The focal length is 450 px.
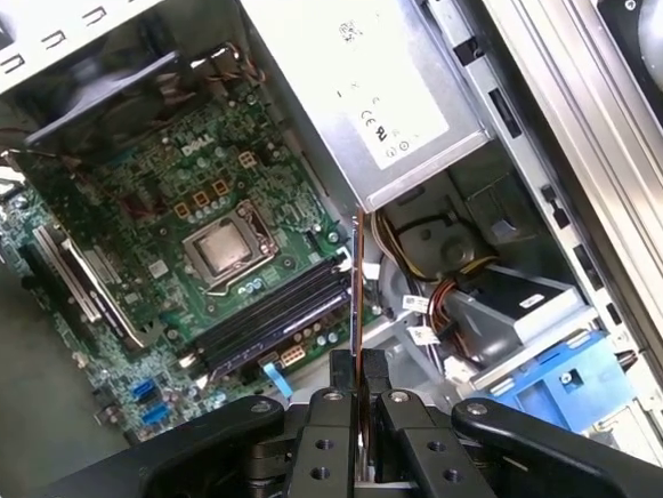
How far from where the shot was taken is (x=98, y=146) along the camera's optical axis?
0.934 feet

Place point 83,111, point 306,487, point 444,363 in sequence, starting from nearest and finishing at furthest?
point 306,487
point 83,111
point 444,363

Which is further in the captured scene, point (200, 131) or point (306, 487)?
point (200, 131)

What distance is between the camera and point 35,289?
0.365m

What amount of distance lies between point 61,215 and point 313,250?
18.8cm

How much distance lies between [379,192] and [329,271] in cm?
15.0

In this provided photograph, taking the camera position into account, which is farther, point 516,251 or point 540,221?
point 516,251

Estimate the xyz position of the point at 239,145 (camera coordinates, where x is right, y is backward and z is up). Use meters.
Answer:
(-0.076, -0.369, 0.085)

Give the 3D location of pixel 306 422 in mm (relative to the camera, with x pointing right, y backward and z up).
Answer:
(-6, -107, -41)

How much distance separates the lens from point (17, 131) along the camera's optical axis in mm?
253

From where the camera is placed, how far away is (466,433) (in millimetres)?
107

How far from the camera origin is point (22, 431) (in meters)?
0.289

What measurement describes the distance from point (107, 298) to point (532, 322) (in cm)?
26.6

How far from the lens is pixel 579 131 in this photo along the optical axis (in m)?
0.400

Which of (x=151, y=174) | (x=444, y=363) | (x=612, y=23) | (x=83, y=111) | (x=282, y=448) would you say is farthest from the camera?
(x=612, y=23)

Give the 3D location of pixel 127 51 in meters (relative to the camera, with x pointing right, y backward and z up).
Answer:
(-0.105, -0.226, 0.101)

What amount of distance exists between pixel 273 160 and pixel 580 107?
274mm

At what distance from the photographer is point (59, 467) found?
0.986ft

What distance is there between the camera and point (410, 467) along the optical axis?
0.089 metres

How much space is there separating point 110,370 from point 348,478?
13.96 inches

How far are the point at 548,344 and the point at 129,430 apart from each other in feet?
1.097

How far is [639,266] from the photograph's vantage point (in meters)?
0.414

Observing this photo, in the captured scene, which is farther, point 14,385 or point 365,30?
point 14,385
